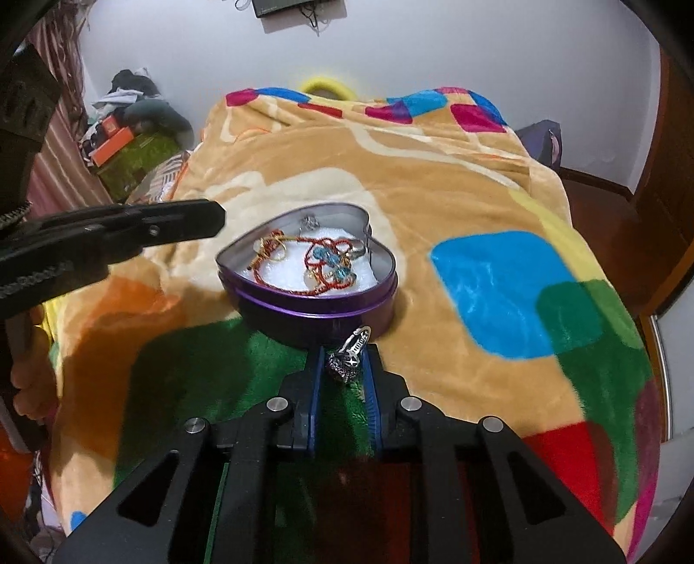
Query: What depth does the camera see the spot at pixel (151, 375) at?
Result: Roughly 13.3 cm from the viewpoint.
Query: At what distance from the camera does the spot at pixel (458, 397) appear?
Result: 10.3 cm.
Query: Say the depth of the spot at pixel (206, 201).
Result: It's roughly 11.6 cm from the lens.
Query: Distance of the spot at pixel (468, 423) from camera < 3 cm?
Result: No
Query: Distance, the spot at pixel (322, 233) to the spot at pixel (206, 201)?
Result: Just about 8.4 cm.
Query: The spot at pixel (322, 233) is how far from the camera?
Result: About 18.1 cm.
